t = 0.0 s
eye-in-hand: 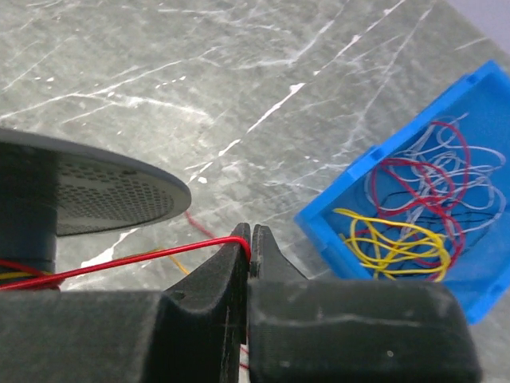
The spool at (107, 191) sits 0.129 m from the camera.
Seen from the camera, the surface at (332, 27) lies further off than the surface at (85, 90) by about 0.067 m.
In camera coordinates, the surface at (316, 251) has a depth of 0.369 m.
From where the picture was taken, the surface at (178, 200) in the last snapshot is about 0.143 m away.
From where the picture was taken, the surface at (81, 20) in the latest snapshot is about 0.417 m away.
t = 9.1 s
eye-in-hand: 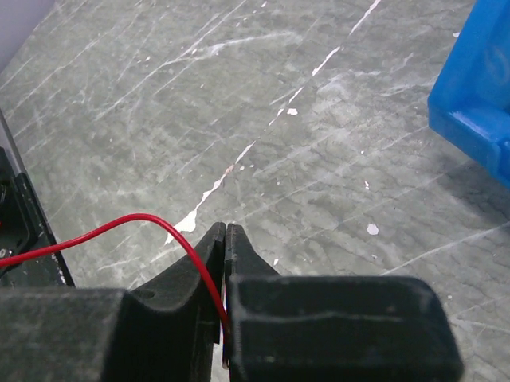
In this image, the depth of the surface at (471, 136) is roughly 0.168 m.
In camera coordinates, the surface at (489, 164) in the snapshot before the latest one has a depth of 0.372 m.
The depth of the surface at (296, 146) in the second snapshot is 0.266 m.
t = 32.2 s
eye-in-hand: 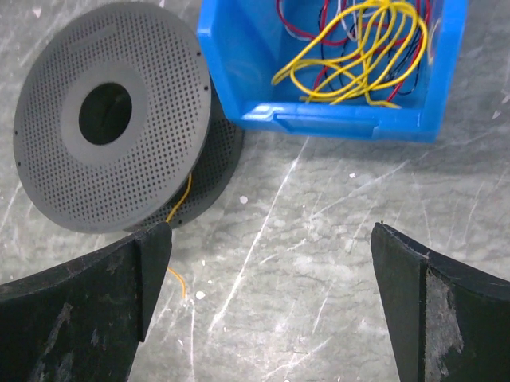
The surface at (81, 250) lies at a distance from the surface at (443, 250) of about 0.344 m.
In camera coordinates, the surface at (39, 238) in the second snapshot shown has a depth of 0.372 m.
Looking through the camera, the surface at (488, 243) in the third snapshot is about 0.241 m away.
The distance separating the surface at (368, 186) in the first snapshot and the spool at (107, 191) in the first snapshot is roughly 0.320 m.
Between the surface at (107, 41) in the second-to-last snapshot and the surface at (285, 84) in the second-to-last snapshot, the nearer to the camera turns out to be the surface at (285, 84) in the second-to-last snapshot.
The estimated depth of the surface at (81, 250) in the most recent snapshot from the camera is 0.372 m.
